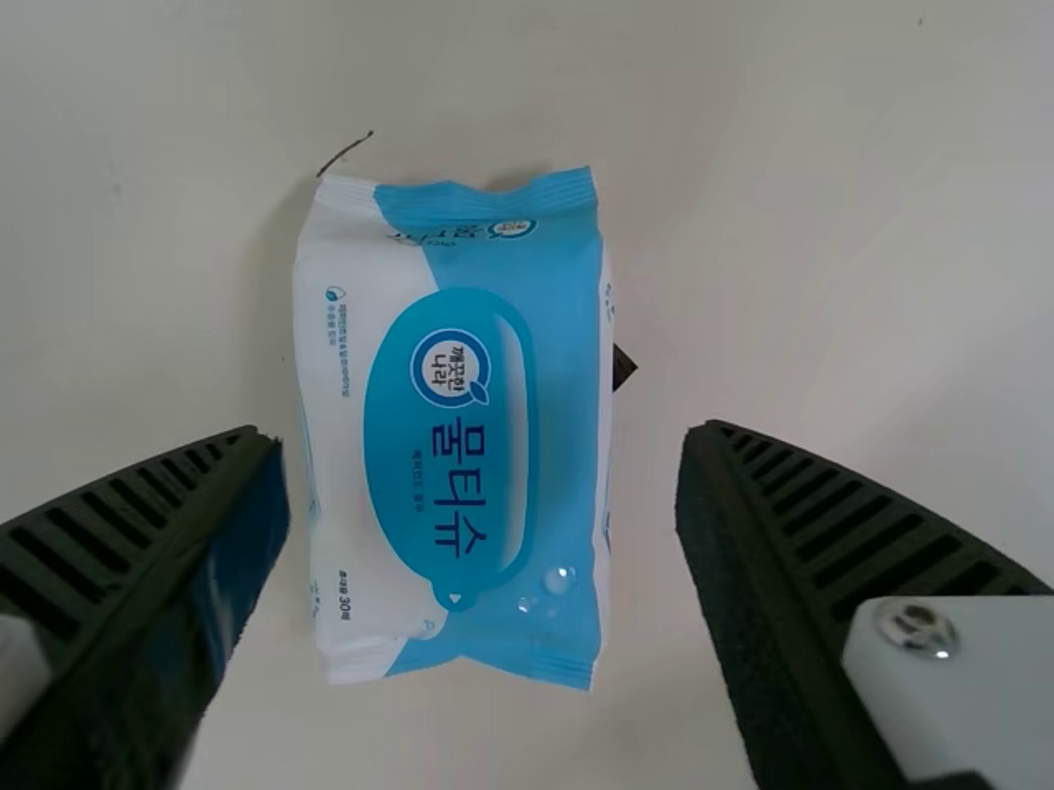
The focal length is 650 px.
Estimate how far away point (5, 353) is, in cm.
20.9
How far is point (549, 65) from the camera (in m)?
0.195
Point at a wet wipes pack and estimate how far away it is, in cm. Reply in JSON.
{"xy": [455, 305], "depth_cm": 15.5}
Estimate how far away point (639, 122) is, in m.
0.197
